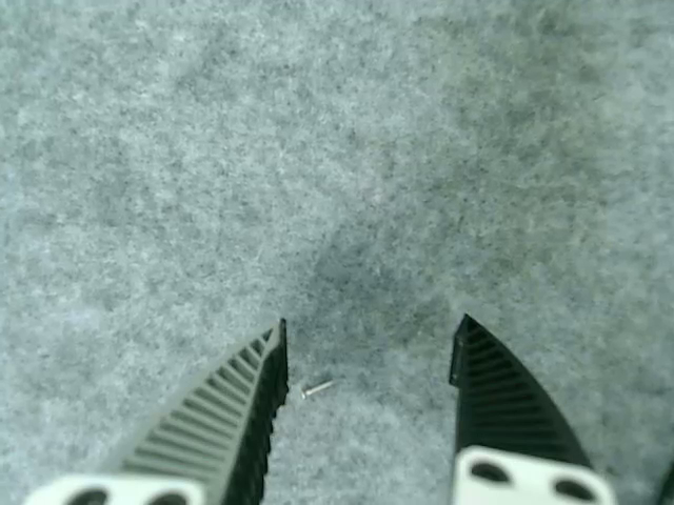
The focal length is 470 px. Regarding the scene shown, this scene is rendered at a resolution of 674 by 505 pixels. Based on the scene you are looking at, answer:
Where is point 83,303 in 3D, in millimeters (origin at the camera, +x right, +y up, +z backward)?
(-68, -14, -130)

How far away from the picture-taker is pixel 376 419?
0.138 metres

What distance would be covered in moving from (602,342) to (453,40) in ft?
0.312

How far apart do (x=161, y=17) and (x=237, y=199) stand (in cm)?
4.9

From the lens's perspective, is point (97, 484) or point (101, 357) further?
point (101, 357)

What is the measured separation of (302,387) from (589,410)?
85 millimetres

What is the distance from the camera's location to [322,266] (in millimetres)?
131

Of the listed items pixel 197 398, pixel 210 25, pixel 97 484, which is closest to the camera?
pixel 97 484

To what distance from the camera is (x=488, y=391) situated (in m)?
0.096

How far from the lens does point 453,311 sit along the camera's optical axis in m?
0.135

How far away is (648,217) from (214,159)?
121 mm

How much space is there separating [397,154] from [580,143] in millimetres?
50

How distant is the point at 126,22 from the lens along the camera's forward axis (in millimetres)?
121

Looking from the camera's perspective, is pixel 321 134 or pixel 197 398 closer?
pixel 197 398

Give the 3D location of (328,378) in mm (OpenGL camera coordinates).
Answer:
(-2, -36, -135)

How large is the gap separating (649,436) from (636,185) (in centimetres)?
7.6

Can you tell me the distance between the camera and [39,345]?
131 millimetres

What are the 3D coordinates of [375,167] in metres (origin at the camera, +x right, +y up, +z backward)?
(0.011, 0.022, -0.128)

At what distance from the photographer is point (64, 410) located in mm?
133

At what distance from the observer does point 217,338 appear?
0.434ft

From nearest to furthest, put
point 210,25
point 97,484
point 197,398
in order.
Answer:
point 97,484
point 197,398
point 210,25

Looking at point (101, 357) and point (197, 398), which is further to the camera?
point (101, 357)

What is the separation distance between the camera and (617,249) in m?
0.135
